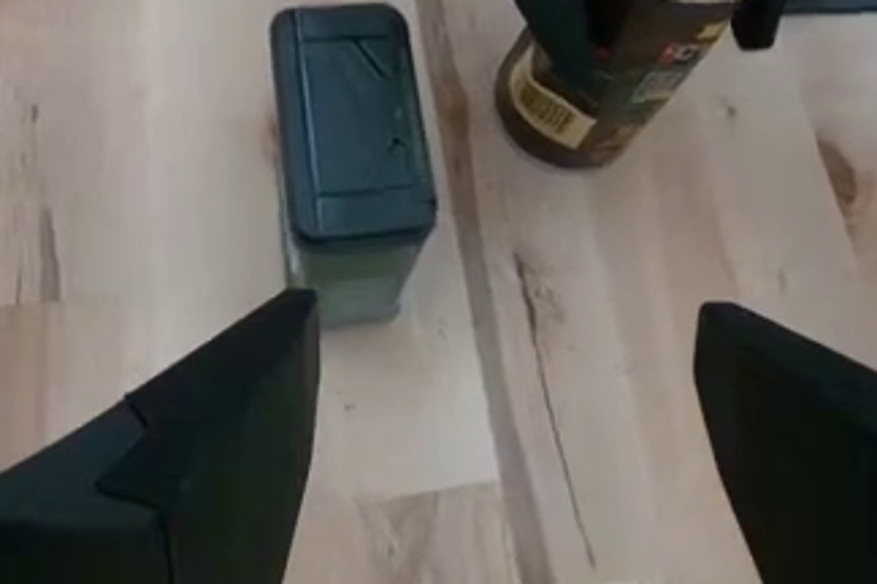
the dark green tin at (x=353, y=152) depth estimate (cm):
19
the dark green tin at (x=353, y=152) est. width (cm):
3
